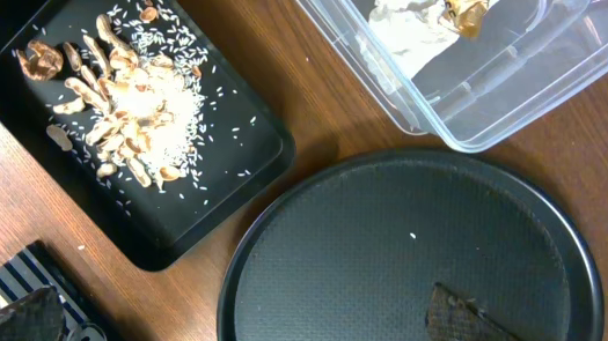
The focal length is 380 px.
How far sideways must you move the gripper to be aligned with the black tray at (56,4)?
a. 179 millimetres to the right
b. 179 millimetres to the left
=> b
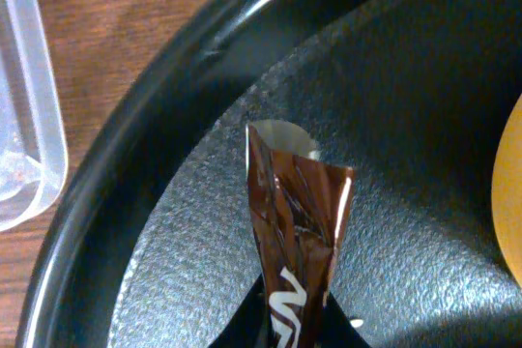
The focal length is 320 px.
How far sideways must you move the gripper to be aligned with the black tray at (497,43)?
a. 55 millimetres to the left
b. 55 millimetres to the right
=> b
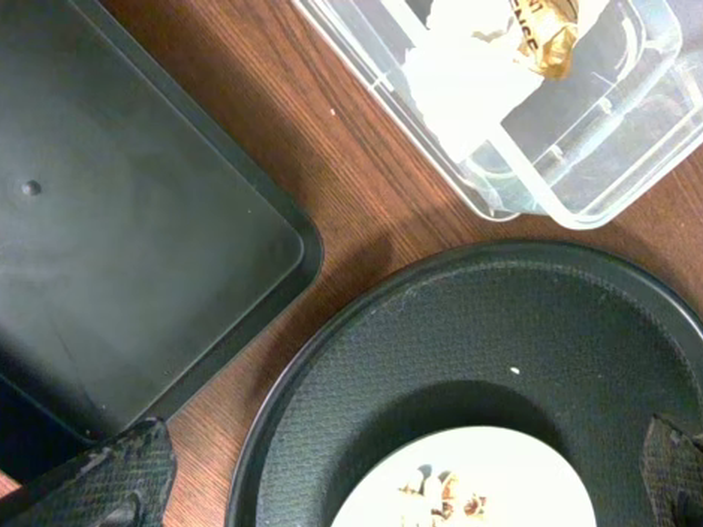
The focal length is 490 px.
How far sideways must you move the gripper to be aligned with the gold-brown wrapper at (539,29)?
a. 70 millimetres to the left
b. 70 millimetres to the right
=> b
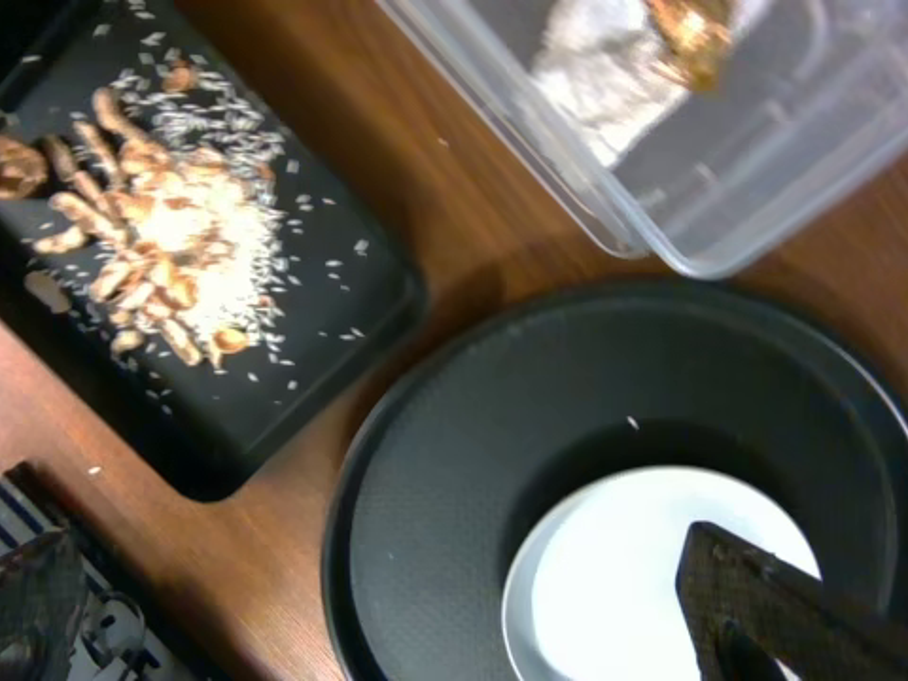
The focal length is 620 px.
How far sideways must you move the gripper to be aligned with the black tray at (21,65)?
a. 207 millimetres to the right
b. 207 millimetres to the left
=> b
